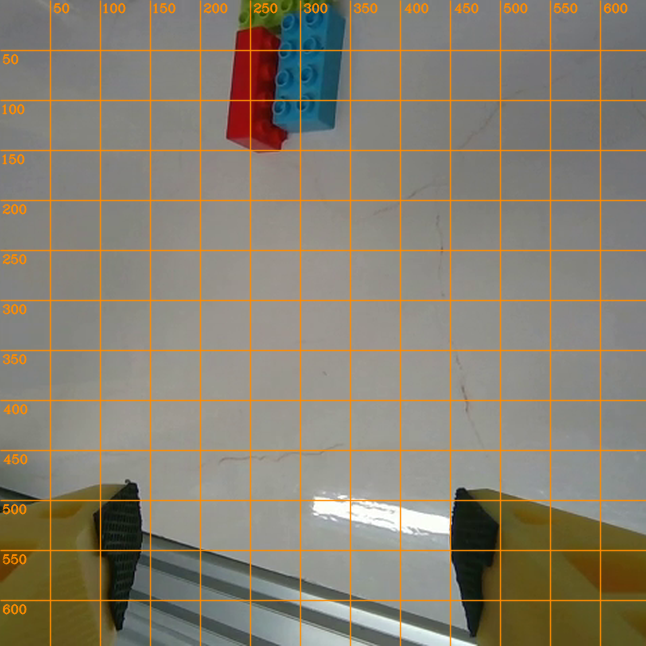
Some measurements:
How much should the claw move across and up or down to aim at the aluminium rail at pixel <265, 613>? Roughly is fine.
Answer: Correction is 1 inch left and 10 inches down.
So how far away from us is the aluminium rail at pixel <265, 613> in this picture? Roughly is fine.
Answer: 13 inches.
